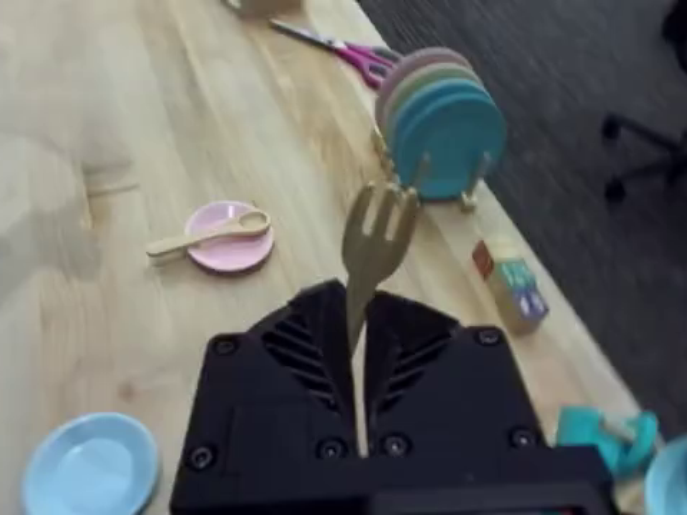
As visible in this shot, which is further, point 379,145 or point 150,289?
point 379,145

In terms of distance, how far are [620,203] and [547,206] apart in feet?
1.025

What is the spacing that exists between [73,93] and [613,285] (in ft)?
5.497

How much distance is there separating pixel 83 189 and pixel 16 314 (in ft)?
0.440

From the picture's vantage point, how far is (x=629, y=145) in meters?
2.182

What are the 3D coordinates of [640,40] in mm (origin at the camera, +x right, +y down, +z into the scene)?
(1575, -1153, 2730)

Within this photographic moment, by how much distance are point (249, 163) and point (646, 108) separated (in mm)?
2424

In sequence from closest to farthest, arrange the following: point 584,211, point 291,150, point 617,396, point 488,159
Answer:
point 617,396 < point 488,159 < point 291,150 < point 584,211

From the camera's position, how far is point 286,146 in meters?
0.569

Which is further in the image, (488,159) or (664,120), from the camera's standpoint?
(664,120)

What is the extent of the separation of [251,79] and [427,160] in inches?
10.27

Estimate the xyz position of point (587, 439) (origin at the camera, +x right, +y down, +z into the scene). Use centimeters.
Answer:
(16.0, 12.0, 34.2)

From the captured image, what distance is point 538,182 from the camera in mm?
1955

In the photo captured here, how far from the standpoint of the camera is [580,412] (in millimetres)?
352

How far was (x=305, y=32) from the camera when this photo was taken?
2.271 ft

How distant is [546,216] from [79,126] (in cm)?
165.6

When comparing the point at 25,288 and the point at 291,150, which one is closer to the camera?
the point at 25,288

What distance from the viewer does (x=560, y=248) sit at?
5.847 ft

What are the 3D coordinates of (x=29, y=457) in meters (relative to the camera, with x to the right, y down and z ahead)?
(-0.207, 0.132, 0.351)

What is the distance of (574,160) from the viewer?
206.0 centimetres

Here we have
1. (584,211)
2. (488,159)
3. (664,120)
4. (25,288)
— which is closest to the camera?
(25,288)

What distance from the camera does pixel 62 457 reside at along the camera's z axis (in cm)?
34.9

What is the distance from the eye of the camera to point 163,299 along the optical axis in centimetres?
43.7
